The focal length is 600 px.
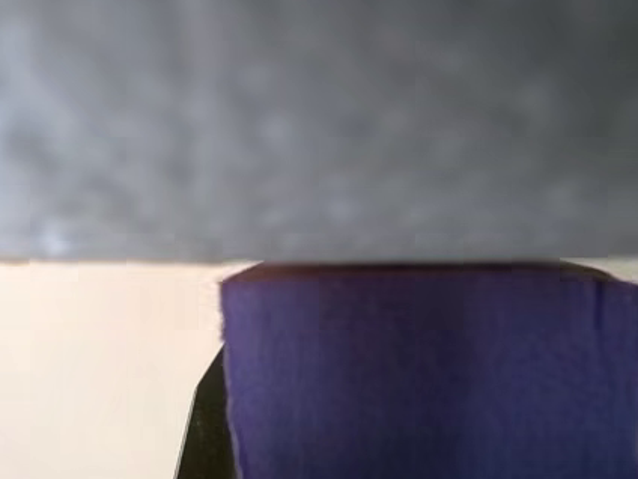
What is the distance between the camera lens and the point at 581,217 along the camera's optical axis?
0.05 m

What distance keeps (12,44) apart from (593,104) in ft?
0.13

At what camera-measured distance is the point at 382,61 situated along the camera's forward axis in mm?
39

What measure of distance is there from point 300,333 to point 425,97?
26 millimetres

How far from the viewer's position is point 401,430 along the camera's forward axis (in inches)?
2.29

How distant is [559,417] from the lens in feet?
0.19

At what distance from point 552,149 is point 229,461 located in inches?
1.82

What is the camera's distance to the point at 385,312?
0.06 m

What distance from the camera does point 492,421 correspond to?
0.06 metres

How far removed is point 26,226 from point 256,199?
20mm

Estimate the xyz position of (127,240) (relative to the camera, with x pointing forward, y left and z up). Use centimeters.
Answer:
(5.3, 1.7, 0.0)

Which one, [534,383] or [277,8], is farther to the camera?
[534,383]

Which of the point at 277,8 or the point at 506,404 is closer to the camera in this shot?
the point at 277,8

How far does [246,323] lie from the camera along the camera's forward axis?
0.06 m

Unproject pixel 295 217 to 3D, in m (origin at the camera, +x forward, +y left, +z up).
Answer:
(0.049, 0.002, 0.002)

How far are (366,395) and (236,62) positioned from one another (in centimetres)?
3.4

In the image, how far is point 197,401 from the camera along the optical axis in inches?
2.68

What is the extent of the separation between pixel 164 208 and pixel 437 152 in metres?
0.02

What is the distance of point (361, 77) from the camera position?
40 mm

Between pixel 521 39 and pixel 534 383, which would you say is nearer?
pixel 521 39

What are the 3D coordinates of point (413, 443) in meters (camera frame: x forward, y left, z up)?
(0.058, -0.009, -0.020)
